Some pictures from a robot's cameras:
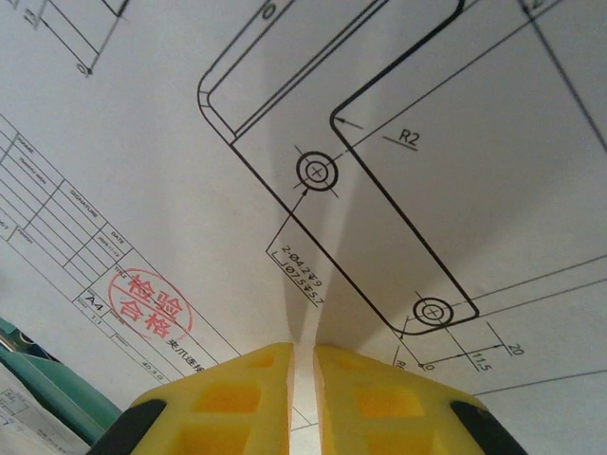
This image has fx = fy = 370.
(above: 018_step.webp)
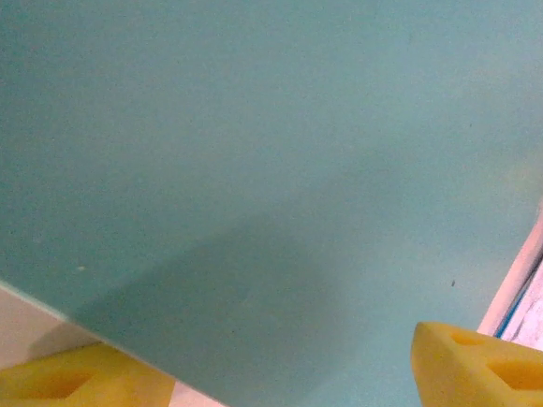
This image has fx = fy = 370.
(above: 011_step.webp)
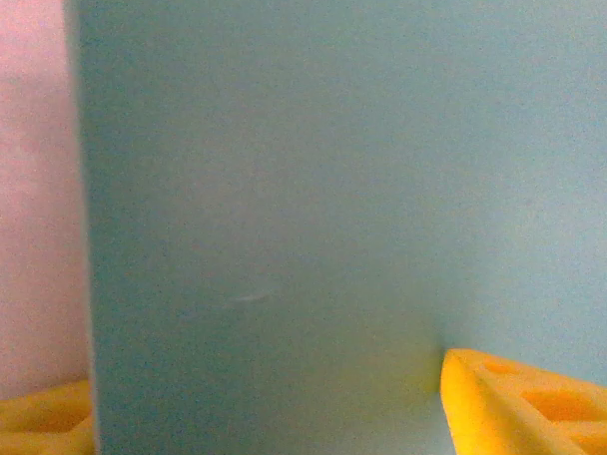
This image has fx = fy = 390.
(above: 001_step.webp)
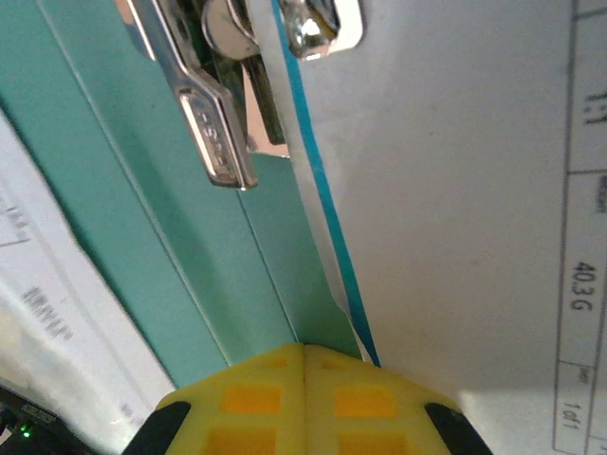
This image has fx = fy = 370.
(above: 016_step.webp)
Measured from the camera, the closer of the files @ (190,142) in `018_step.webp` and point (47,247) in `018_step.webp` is the files @ (190,142) in `018_step.webp`.
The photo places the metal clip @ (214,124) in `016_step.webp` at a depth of 2.0 in.
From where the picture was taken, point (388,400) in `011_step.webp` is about 6.8 in away.
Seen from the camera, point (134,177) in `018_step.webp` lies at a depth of 3.1 in.
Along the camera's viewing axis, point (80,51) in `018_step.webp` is 2.7 in out.
